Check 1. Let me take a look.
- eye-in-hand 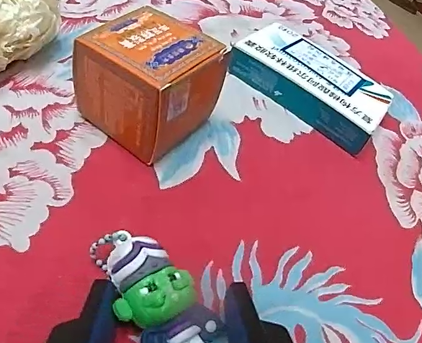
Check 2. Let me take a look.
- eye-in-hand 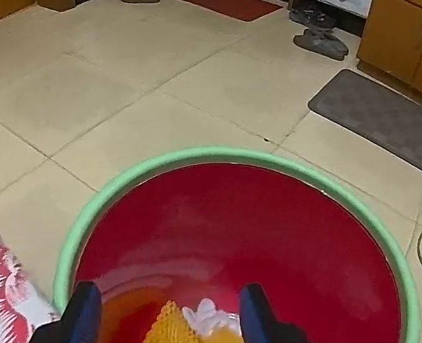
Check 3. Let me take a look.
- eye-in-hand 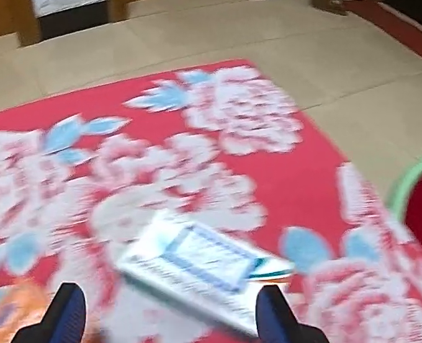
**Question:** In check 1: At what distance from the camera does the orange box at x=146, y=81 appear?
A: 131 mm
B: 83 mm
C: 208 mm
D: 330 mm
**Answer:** A

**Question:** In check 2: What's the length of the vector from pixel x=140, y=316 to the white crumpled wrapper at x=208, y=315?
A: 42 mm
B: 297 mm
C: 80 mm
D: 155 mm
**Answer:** C

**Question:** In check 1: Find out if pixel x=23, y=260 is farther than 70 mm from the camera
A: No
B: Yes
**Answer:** B

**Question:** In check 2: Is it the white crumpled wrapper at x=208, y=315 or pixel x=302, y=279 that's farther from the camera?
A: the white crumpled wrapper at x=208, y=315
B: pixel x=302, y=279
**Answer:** A

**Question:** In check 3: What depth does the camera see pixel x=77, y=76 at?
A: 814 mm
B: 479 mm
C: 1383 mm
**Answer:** C

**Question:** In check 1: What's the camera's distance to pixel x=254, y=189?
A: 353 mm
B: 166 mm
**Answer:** B

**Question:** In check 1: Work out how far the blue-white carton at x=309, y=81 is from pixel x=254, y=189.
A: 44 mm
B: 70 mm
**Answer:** B

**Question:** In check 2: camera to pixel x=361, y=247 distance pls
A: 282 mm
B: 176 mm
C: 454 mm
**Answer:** A

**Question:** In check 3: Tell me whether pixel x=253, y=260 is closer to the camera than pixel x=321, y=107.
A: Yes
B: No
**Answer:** A

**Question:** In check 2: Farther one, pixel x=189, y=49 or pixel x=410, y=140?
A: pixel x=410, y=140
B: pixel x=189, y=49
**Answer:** B

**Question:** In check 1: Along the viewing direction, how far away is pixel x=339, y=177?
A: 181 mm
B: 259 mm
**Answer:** A

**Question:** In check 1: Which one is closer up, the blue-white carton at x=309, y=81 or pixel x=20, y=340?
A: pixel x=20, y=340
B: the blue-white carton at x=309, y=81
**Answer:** A

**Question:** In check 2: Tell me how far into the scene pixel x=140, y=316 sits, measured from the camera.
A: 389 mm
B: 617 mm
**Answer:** A

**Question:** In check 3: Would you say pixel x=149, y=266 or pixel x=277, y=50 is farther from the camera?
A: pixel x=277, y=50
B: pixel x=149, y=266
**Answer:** A

